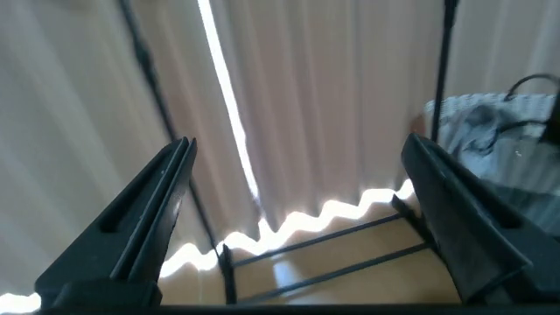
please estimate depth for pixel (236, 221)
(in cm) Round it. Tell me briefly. Seen from the camera, pixel (236, 221) lies at a depth of 113 cm.
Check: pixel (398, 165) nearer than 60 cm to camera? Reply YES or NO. NO
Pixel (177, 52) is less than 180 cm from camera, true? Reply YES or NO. YES
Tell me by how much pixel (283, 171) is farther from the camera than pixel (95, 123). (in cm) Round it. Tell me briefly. Subtracting the depth of pixel (95, 123) from that of pixel (283, 171) gives 26 cm.
